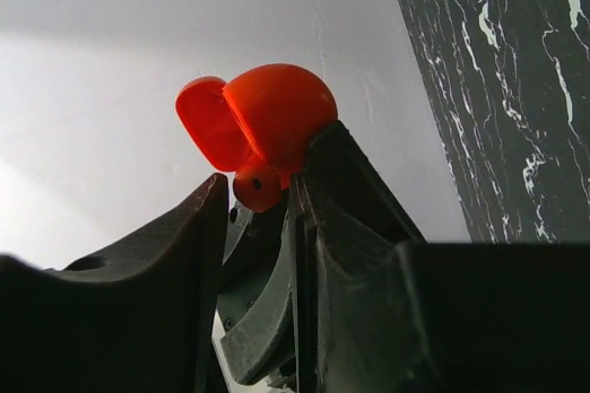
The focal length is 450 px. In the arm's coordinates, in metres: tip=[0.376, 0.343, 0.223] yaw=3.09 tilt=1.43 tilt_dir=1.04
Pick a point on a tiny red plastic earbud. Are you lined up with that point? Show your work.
Tiny red plastic earbud: pixel (252, 124)
Going straight down, the gripper lands at: (258, 181)
Offset right in the picture ≈ -0.021 m
Offset up in the picture ≈ 0.005 m
Picture right, in the arm's axes = (cos(yaw), sin(yaw)) = (cos(3.09), sin(3.09)) = (-0.999, 0.052)
Picture up, in the arm's axes = (-sin(yaw), cos(yaw)) = (-0.052, -0.999)
Move = offset right · picture right + offset up · picture up = -0.021 · (-0.999, 0.052) + 0.005 · (-0.052, -0.999) = (0.021, -0.006) m
New position = tip + move = (0.376, 0.343) + (0.021, -0.006) = (0.397, 0.337) m
Length of the move = √(0.021² + (-0.006)²) = 0.022 m
Lined up (within 0.02 m)? 0.022 ≥ 0.02, so no
